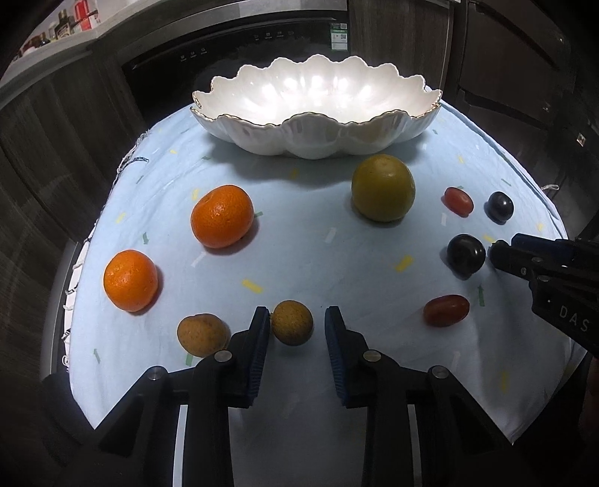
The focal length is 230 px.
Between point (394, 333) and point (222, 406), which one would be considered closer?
point (222, 406)

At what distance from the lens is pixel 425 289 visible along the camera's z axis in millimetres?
129

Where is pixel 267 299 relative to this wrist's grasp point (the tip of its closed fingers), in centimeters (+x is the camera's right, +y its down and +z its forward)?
(-1.9, -0.9, 0.6)

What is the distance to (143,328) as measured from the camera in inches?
5.08

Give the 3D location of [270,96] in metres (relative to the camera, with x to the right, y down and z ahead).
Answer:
(-0.041, -0.232, 0.278)

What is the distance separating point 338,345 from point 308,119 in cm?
13.0

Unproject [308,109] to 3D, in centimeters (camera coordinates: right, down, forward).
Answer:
(1.3, -19.8, 26.6)

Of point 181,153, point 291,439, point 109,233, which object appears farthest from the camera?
point 181,153

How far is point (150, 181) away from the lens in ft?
0.719

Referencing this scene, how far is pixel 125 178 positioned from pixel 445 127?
17.32 inches

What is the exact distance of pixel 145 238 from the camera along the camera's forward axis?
17.3 cm

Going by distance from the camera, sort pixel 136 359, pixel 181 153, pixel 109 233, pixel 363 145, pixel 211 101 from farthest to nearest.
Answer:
pixel 181 153
pixel 211 101
pixel 109 233
pixel 363 145
pixel 136 359

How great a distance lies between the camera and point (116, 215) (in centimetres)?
19.3

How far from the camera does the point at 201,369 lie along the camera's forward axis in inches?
2.53

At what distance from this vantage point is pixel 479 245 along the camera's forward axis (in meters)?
0.118

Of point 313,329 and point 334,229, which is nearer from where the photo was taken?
point 313,329

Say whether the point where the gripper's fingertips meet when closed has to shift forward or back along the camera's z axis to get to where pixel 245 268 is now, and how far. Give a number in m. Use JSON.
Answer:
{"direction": "forward", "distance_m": 0.019}

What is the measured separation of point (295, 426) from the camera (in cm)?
9.5

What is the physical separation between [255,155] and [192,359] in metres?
0.195

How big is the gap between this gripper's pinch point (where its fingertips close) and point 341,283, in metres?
0.033

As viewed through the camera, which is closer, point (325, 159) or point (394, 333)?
point (394, 333)

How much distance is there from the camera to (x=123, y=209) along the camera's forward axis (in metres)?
0.198

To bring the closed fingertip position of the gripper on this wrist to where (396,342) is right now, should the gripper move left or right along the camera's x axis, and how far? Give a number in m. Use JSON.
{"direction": "right", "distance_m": 0.055}

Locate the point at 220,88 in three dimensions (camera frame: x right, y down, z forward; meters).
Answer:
(-0.102, -0.218, 0.231)

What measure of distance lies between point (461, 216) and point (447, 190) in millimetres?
25

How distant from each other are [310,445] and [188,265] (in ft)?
0.462

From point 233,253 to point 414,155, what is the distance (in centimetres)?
20.2
